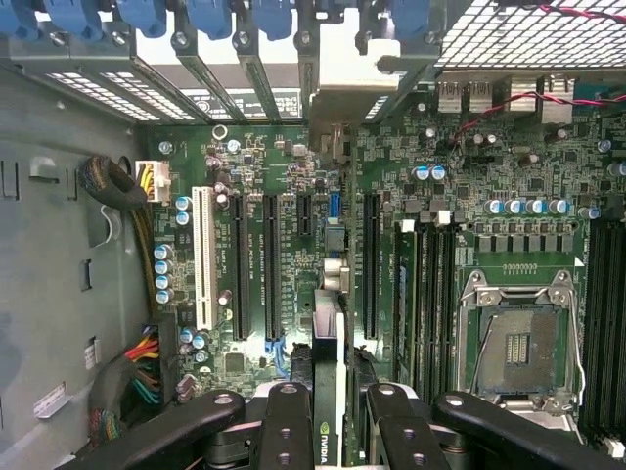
(1) Let me know the depth of the board at <293, 156>.
Solution: 9.3 in
(2) the camera and the socket at <517, 343> less than 8 in apart? Return a boolean.
Solution: False
(3) depth check: the blue latches at <210, 16> beyond the spot at <466, 279>? Return a boolean.
Solution: False
